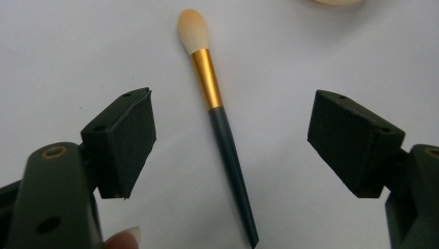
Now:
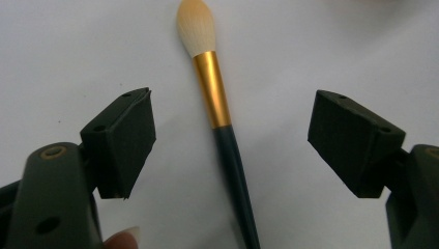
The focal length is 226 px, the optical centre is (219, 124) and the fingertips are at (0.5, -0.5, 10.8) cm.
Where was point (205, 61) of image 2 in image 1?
[201, 56]
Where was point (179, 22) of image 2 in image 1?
[179, 28]
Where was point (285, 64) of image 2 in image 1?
[268, 62]
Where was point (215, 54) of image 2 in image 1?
[209, 52]
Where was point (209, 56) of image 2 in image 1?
[204, 53]
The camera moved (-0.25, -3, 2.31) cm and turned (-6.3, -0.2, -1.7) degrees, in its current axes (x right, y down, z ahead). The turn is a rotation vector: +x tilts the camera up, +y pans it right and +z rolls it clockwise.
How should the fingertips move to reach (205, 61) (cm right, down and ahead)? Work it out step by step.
Match in image 1: (201, 56)
Lens distortion: small
With the camera's turn undone = (201, 56) rotated by (6.3, 0.2, 1.7) degrees = (204, 27)
Parallax in y = 27 - 61 = -34 px
Pixels from centre = 27 - 124 = -97 px
Depth = (focal length * move down - pixels from centre * move ahead) / parallax = (226 * (-3) - (-97) * 2.31) / (-34) = (-678 - (-224.07)) / (-34) = -453.93 / (-34) = 13.4 cm
Right of the camera = (x - centre x) * depth / focal length = (205 - 219) * 13.4 / 226 = -0.8 cm
Down from the camera = (y - centre y) * depth / focal length = (61 - 124) * 13.4 / 226 = -3.7 cm
Offset = (right, down, depth) - fingertips = (-0.8, -3.7, 13.4) - (0.5, -0.5, 10.8) = (-1.3, -3.2, 2.6) cm
Between the fingers? no
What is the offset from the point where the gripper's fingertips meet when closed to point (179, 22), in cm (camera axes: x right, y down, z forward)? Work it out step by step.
Match in image 1: (179, 28)
Lens distortion: small
With the camera's turn undone = (179, 28) rotated by (6.3, 0.2, 1.7) degrees = (181, -4)
Parallax in y = -4 - 22 = -26 px
Pixels from centre = -4 - 124 = -128 px
Depth = (focal length * move down - pixels from centre * move ahead) / parallax = (226 * (-3) - (-128) * 2.31) / (-26) = (-678 - (-295.68)) / (-26) = -382.32 / (-26) = 14.7 cm
Right of the camera = (x - centre x) * depth / focal length = (179 - 219) * 14.7 / 226 = -2.6 cm
Down from the camera = (y - centre y) * depth / focal length = (22 - 124) * 14.7 / 226 = -6.6 cm
Offset = (right, down, depth) - fingertips = (-2.6, -6.6, 14.7) - (0.5, -0.5, 10.8) = (-3.1, -6.1, 3.9) cm
Between the fingers? no
